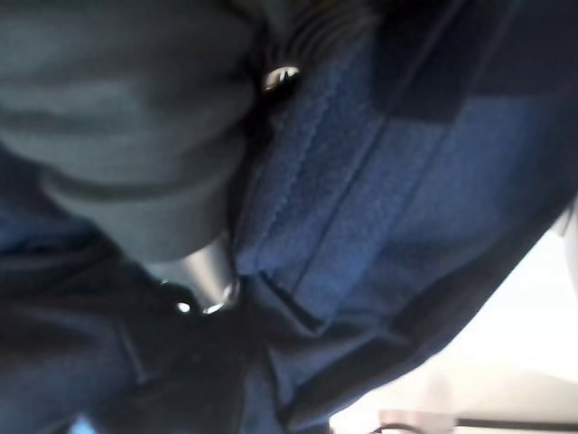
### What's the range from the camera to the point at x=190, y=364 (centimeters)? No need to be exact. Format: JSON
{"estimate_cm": 10}

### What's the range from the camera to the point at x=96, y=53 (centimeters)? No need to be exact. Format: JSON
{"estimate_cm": 5}

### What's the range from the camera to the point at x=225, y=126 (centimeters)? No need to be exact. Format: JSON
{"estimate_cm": 7}

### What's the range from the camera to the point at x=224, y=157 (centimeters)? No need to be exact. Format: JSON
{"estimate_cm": 7}

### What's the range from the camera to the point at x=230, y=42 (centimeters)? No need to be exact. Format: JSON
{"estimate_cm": 6}

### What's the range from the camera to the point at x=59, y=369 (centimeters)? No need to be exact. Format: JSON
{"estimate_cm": 8}

